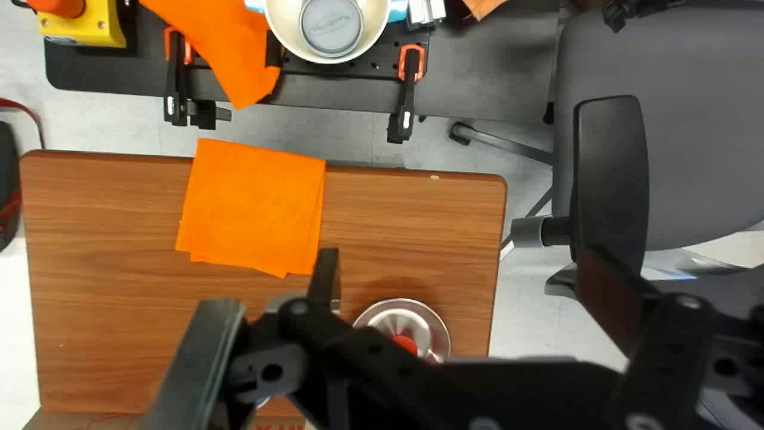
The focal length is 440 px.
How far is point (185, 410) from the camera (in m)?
0.08
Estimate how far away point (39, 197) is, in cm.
53.4
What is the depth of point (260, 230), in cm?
54.8
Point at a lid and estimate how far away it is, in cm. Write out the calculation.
Location: (322, 37)
Opposite edges: (299, 28), (362, 28)
Span in pixels = 362 − 299 = 63 px
Real span ≈ 7.0 cm
Distance = focal length × real span / span in pixels = 440 × 7.0 / 63 = 48.9 cm
